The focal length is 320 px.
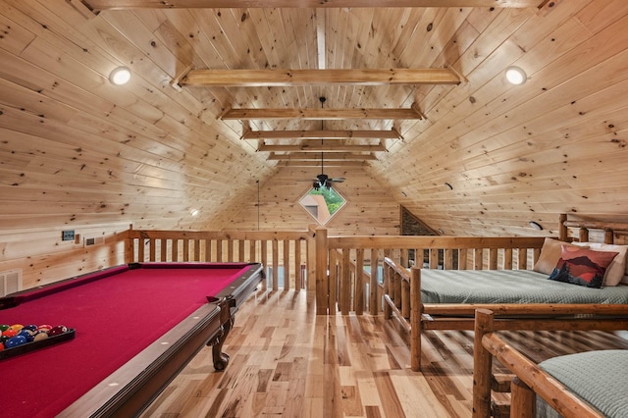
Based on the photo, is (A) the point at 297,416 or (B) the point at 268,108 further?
(B) the point at 268,108

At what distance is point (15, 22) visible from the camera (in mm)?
1566

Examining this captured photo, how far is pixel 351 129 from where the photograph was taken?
5594 millimetres

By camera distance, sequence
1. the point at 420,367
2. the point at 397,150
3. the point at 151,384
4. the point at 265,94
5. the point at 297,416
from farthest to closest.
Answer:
the point at 397,150, the point at 265,94, the point at 420,367, the point at 297,416, the point at 151,384

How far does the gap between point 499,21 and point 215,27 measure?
1.96m

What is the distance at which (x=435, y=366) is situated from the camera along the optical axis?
2.44m

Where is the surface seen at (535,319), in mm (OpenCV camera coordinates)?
(1636, 816, 2381)

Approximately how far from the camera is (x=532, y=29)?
1859mm

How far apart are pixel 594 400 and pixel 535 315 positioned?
1.53m

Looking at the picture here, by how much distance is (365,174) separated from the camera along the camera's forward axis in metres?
8.29

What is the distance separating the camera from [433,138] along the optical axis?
3.96 m

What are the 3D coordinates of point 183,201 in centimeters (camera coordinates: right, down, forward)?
(-209, -12, 514)

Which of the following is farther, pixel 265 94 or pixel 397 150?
pixel 397 150

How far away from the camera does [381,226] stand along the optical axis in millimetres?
8445

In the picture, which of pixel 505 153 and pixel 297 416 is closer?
pixel 297 416

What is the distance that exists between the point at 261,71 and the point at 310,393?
2497 mm

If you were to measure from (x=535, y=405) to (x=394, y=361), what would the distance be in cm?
143

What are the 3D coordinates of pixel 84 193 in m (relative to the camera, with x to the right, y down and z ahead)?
(-2.26, -0.15, 3.17)

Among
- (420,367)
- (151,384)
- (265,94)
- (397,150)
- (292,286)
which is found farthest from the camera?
(292,286)

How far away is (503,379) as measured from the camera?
1.48 m

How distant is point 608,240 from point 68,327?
4247mm

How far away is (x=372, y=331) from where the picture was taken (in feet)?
10.1

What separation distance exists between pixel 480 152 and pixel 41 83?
148 inches
